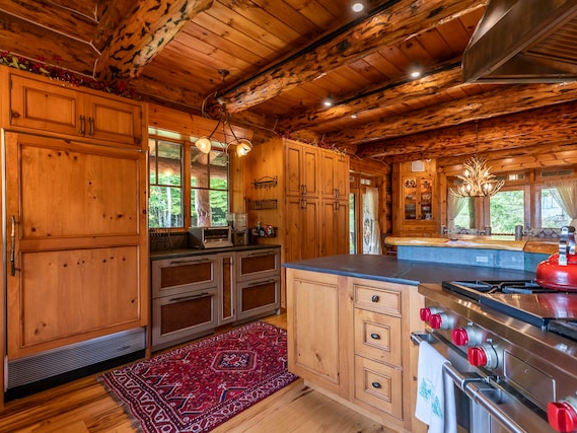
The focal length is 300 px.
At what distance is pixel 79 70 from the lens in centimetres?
282

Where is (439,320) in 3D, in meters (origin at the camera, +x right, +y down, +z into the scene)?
(0.57, 0.40, 1.15)

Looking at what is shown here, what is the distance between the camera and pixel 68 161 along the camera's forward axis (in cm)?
223

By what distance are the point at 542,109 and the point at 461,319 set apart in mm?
5196

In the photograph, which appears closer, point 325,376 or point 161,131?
point 325,376

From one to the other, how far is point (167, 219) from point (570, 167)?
7.22 meters

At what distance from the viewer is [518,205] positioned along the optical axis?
6467 millimetres

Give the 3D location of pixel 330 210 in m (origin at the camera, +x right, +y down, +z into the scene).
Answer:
(0.64, -0.09, 4.69)

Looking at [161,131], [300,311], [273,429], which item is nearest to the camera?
[273,429]

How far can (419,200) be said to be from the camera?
714cm

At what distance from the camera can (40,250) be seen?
2106 millimetres

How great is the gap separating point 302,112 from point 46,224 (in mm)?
3500

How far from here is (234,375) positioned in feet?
7.77

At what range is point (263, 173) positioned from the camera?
4179 millimetres

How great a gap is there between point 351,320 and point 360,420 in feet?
2.01

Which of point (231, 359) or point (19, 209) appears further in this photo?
point (231, 359)

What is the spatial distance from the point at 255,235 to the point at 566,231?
3393mm

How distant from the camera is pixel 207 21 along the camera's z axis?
2.49 metres

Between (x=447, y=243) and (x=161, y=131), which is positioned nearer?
(x=447, y=243)

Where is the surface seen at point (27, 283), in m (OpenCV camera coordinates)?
(-1.77, 0.46, 2.06)

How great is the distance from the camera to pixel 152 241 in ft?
10.9

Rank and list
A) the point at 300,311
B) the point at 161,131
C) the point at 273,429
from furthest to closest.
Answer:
1. the point at 161,131
2. the point at 300,311
3. the point at 273,429

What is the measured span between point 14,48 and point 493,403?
376 centimetres
